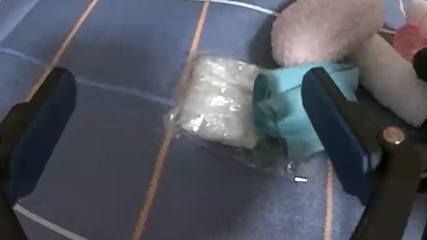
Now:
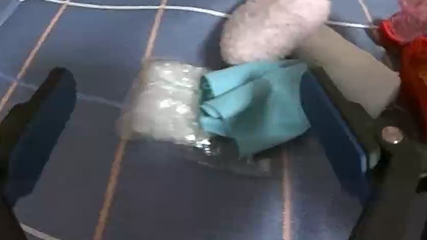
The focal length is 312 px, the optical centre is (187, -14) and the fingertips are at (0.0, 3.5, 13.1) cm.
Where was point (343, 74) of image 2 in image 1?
[390, 82]
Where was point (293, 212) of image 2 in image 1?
[335, 219]
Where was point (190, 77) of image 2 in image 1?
[244, 75]
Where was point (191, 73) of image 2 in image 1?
[245, 70]
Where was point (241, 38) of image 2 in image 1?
[296, 40]
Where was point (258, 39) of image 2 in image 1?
[313, 41]
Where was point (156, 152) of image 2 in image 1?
[201, 151]
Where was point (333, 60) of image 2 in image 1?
[381, 67]
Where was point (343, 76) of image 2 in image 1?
[390, 83]
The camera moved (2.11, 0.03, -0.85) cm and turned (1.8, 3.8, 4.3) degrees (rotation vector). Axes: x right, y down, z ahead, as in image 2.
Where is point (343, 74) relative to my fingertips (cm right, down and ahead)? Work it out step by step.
Match in image 1: (390, 82)
Lens distortion: too large to triangulate
Depth by eye: about 16.4 cm
Right of the camera: about 9.3 cm
Down from the camera: about 5.2 cm
From the fingertips = (right, down, depth) - fingertips = (9.3, 5.2, 16.4) - (0.0, 3.5, 13.1) = (9.3, 1.7, 3.3) cm
If I closed now, would that point be between the fingertips? no
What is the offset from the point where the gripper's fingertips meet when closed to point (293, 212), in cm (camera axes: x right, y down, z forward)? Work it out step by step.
Match in image 1: (335, 219)
Lens distortion: too large to triangulate
Depth by eye: about 11.8 cm
Right of the camera: about 5.3 cm
Down from the camera: about 11.1 cm
From the fingertips = (right, down, depth) - fingertips = (5.3, 11.1, 11.8) - (0.0, 3.5, 13.1) = (5.3, 7.6, -1.3) cm
If I closed now, would that point be between the fingertips? no
